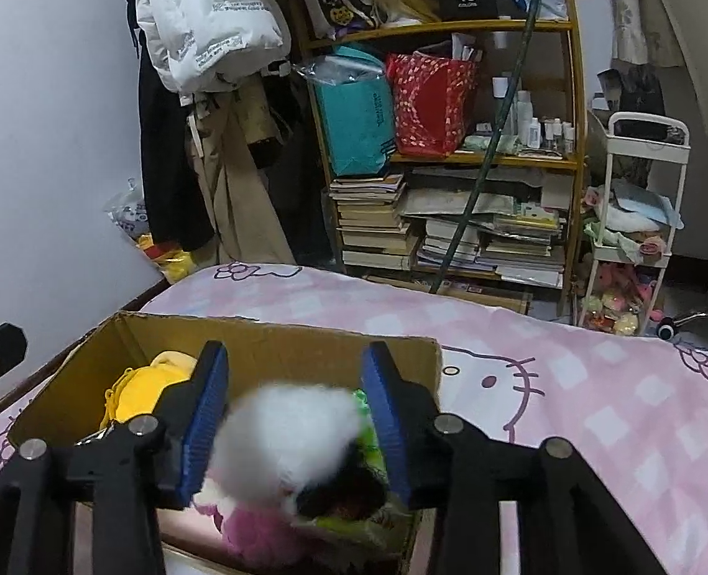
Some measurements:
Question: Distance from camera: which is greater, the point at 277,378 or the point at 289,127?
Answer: The point at 289,127.

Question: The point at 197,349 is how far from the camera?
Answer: Approx. 25.9 cm.

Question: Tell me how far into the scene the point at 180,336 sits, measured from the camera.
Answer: Approx. 25.8 cm.

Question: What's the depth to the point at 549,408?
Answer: Approx. 28.0 cm.

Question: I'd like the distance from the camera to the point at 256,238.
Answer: Approx. 111.1 cm.

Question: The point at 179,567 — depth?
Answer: Approx. 19.3 cm.

